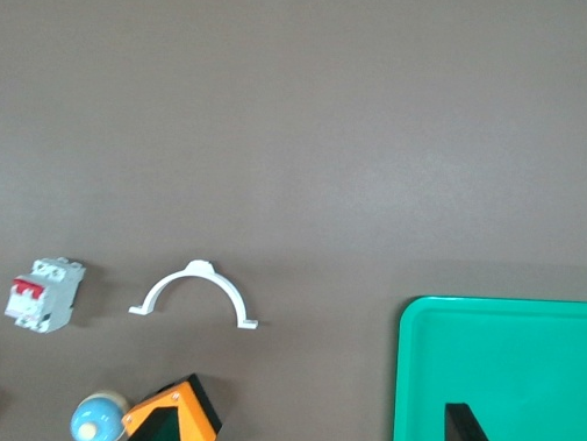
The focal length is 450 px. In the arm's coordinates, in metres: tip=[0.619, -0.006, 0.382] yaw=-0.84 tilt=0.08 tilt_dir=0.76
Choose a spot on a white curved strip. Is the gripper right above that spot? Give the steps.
White curved strip: pixel (198, 269)
Where the gripper would land: (331, 284)
Gap right in the image ≈ -0.158 m
Gap up in the image ≈ 0.022 m
Image right, in the arm's axes = (cos(yaw), sin(yaw)) = (cos(-0.84), sin(-0.84)) = (0.667, -0.745)
Image up, in the arm's axes = (-sin(yaw), cos(yaw)) = (0.745, 0.667)
Move = gap right · image right + gap up · image up = -0.158 · (0.667, -0.745) + 0.022 · (0.745, 0.667) = (-0.089, 0.132) m
New position = tip + move = (0.619, -0.006) + (-0.089, 0.132) = (0.530, 0.126) m
Distance to move = √((-0.089)² + 0.132²) = 0.159 m
Lined up (within 0.02 m)? 0.159 ≥ 0.02, so no
